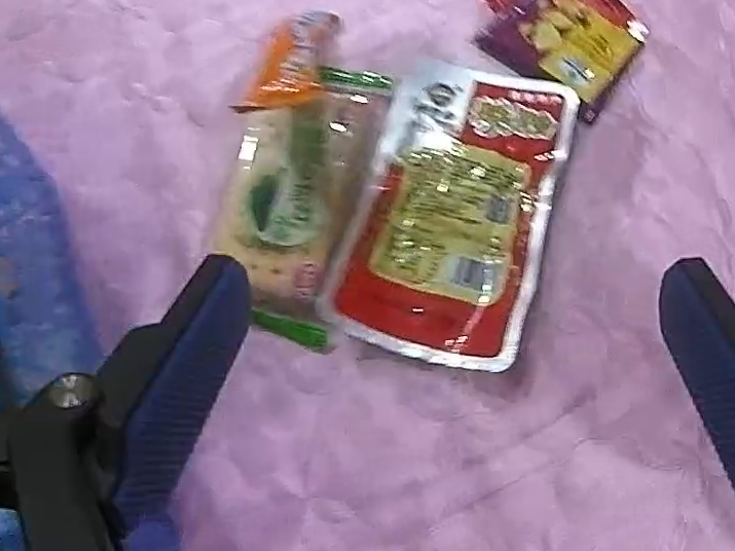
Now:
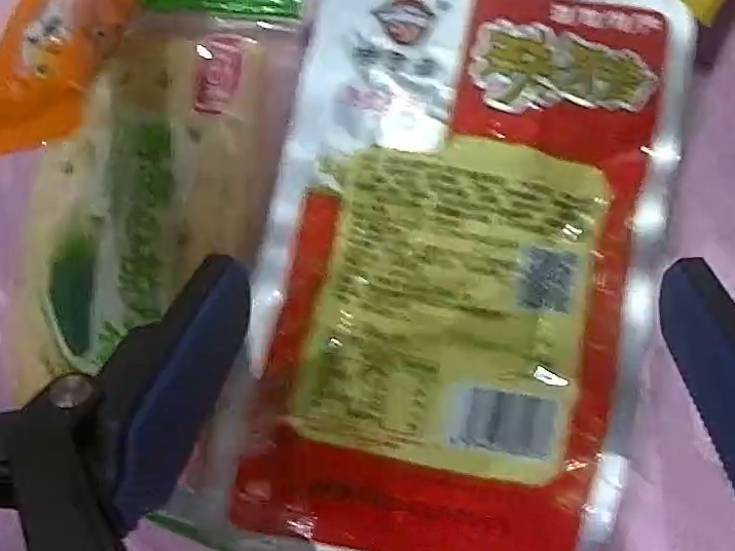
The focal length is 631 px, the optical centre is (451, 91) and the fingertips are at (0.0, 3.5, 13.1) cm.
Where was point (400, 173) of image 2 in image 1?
[433, 158]
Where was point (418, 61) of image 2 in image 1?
[445, 112]
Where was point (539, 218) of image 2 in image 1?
[497, 181]
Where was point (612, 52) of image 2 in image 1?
[537, 113]
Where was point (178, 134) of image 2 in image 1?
[328, 133]
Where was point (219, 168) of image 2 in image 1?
[346, 150]
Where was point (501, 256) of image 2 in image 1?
[478, 196]
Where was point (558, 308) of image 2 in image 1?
[503, 222]
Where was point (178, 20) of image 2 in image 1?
[327, 84]
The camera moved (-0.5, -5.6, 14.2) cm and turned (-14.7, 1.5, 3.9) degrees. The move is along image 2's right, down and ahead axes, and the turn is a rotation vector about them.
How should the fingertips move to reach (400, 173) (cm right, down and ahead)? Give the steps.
In image 1: (433, 158)
Lens distortion: small
With the camera's turn undone = (433, 158) rotated by (14.7, -1.5, -3.9) degrees = (415, -3)
Parallax in y = -3 - 173 = -176 px
Pixels from centre = -3 - 91 = -94 px
Depth = (focal length · move down - pixels from centre · move ahead) / parallax = (631 · (-5.6) - (-94) · 14.2) / (-176) = (-3533.6 - (-1334.8)) / (-176) = -2198.8 / (-176) = 12.5 cm
Right of the camera = (x - centre x) · depth / focal length = (400 - 451) · 12.5 / 631 = -1.0 cm
Down from the camera = (y - centre y) · depth / focal length = (173 - 91) · 12.5 / 631 = 1.6 cm
Offset = (right, down, depth) - fingertips = (-1.0, 1.6, 12.5) - (0.0, 3.5, 13.1) = (-1.0, -1.9, -0.6) cm
Between the fingers? no
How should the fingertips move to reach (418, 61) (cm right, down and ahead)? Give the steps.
In image 1: (445, 112)
Lens distortion: small
With the camera's turn undone = (445, 112) rotated by (14.7, -1.5, -3.9) degrees = (424, -51)
Parallax in y = -51 - 61 = -112 px
Pixels from centre = -51 - 91 = -142 px
Depth = (focal length · move down - pixels from centre · move ahead) / parallax = (631 · (-5.6) - (-142) · 14.2) / (-112) = (-3533.6 - (-2016.4)) / (-112) = -1517.2 / (-112) = 13.5 cm
Right of the camera = (x - centre x) · depth / focal length = (418 - 451) · 13.5 / 631 = -0.7 cm
Down from the camera = (y - centre y) · depth / focal length = (61 - 91) · 13.5 / 631 = -0.6 cm
Offset = (right, down, depth) - fingertips = (-0.7, -0.6, 13.5) - (0.0, 3.5, 13.1) = (-0.7, -4.1, 0.4) cm
Between the fingers? no
